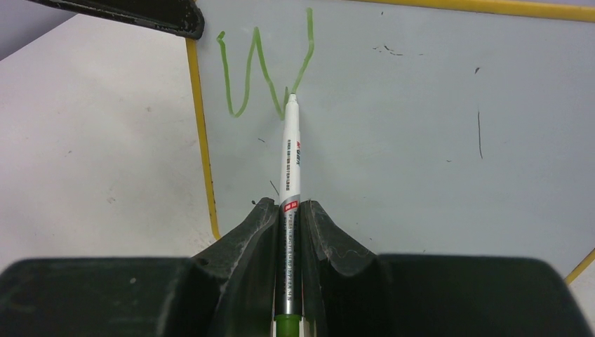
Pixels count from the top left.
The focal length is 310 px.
Estimate the distance that separates pixel (257, 78) and pixel (573, 29). I need it in mm. Number only.
=> 163
Depth to pixel (296, 163), please. I need it in mm. Number only.
=> 153
how far apart pixel (125, 160) and pixel (296, 163)
I need it in mm. Number only.
=> 267
